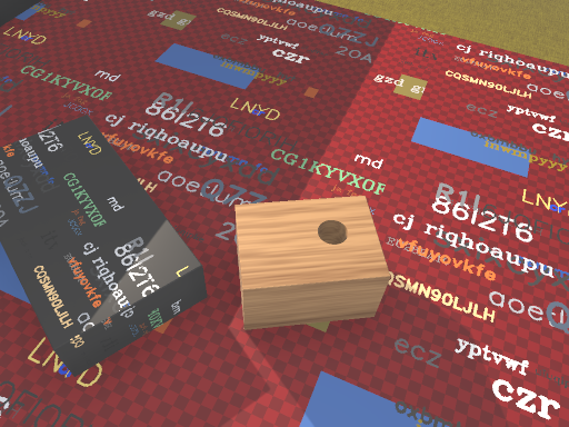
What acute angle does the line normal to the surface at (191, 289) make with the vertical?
~90 deg.
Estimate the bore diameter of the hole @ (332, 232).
~24 millimetres.
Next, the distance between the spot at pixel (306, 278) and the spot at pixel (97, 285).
~152 millimetres.
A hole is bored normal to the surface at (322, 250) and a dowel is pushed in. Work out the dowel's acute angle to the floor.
~90 deg.
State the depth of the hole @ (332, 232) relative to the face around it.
~28 millimetres.
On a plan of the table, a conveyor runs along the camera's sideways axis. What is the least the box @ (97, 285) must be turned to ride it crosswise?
~41 deg.
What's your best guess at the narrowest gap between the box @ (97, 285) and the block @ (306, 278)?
~28 millimetres.
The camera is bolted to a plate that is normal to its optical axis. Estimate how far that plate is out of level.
~39 deg.
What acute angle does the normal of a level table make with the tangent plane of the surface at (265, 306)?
~0 deg.
